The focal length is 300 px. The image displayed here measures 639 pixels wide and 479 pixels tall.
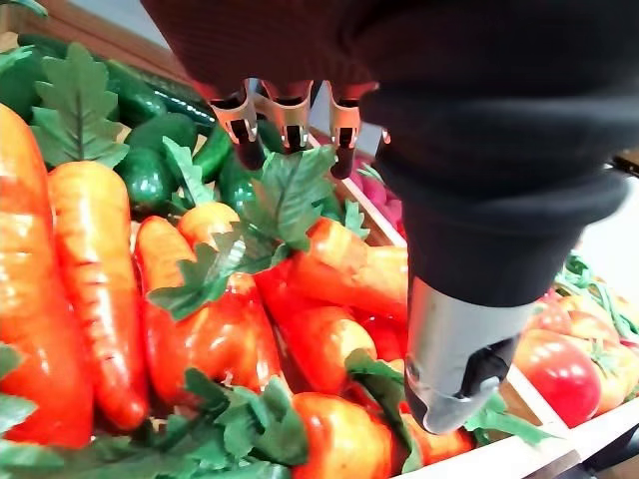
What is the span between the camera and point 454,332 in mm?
78

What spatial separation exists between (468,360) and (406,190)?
0.052 metres

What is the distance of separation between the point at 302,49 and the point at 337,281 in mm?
114

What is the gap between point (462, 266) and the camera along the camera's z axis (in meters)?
0.067

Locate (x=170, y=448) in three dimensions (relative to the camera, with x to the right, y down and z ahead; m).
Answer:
(-0.063, 0.079, 0.120)

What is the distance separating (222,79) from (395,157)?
0.065m

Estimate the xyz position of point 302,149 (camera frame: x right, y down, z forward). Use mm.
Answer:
(-13, -50, 151)

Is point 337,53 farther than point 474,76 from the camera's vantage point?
Yes

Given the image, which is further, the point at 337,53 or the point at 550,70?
the point at 337,53

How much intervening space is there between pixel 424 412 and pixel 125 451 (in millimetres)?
116

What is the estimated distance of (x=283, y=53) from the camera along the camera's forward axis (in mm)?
74

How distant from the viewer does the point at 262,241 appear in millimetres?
147

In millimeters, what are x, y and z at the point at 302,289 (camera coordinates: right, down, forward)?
(-14, 23, 166)

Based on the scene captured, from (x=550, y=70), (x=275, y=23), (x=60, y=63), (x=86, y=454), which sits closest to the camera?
(x=550, y=70)

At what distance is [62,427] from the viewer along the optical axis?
0.366 ft

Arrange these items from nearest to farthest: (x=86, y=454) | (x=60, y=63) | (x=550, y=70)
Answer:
1. (x=550, y=70)
2. (x=86, y=454)
3. (x=60, y=63)

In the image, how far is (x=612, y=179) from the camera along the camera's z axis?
0.175 feet

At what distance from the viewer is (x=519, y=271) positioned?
2.55 inches

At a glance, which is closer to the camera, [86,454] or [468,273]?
[468,273]

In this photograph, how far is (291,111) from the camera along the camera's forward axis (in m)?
0.140

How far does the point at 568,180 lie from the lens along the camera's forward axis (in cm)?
5.2

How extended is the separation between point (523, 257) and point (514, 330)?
0.97 inches
